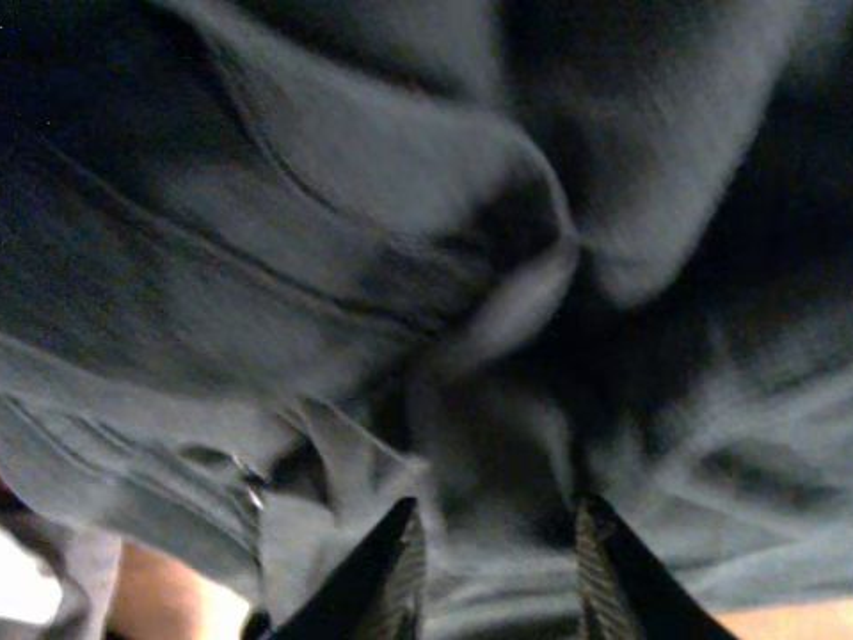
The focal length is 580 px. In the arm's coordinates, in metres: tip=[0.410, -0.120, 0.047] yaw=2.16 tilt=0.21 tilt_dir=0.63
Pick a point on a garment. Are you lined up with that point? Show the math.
Garment: at (491, 258)
Spot straight below the gripper: (501, 388)
Offset right in the picture ≈ -0.002 m
Offset up in the picture ≈ 0.029 m
Picture right, in the arm's axes = (cos(yaw), sin(yaw)) = (cos(2.16), sin(2.16)) = (-0.556, 0.831)
Picture up, in the arm's axes = (-sin(yaw), cos(yaw)) = (-0.831, -0.556)
Move = offset right × picture right + offset up × picture up = -0.002 × (-0.556, 0.831) + 0.029 × (-0.831, -0.556) = (-0.023, -0.018) m
Goal = tip + move = (0.410, -0.120) + (-0.023, -0.018) = (0.387, -0.138) m
Distance to move = √((-0.023)² + (-0.018)²) = 0.029 m
Lined up (within 0.02 m)? 0.029 ≥ 0.02, so no
